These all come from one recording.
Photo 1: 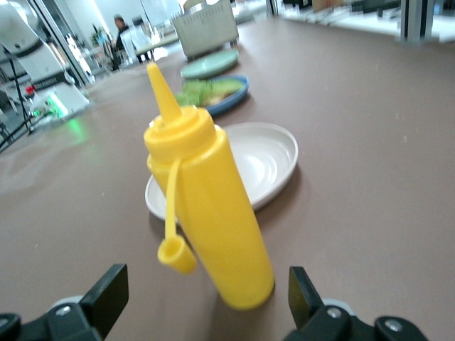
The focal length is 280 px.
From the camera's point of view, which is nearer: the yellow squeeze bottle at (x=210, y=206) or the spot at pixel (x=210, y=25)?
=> The yellow squeeze bottle at (x=210, y=206)
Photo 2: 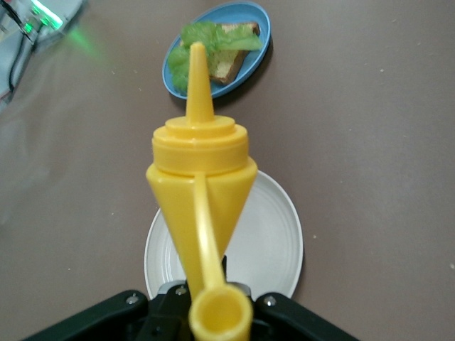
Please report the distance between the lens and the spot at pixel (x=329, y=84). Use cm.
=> Approx. 35.7 centimetres
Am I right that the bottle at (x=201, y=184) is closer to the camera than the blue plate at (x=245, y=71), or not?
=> Yep
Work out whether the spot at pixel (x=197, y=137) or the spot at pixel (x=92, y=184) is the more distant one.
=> The spot at pixel (x=92, y=184)
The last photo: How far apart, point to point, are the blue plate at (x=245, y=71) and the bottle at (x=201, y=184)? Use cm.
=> Approx. 35.6 centimetres
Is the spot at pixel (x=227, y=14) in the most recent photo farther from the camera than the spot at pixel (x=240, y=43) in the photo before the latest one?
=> Nope
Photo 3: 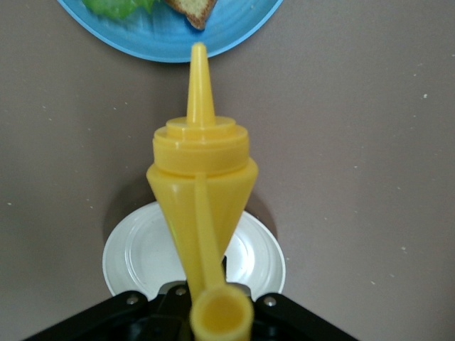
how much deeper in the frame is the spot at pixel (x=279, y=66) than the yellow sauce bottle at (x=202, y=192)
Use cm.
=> Approx. 9.6 centimetres
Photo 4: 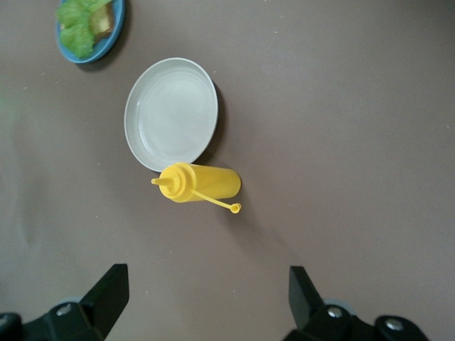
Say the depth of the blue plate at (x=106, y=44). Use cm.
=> Approx. 54.5 centimetres
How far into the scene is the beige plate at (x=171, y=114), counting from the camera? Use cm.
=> Approx. 49.3 centimetres
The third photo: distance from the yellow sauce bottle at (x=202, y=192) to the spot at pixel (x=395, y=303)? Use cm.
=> Approx. 33.4 centimetres
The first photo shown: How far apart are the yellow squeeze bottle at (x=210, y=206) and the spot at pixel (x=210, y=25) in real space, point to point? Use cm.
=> Approx. 116.7 centimetres
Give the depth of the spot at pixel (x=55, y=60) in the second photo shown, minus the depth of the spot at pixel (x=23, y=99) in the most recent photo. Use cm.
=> 11.4 centimetres
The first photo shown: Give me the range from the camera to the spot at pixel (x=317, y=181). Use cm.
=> Approx. 30.0 centimetres
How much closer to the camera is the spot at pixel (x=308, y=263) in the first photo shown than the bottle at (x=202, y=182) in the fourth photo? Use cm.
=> 10.3 centimetres
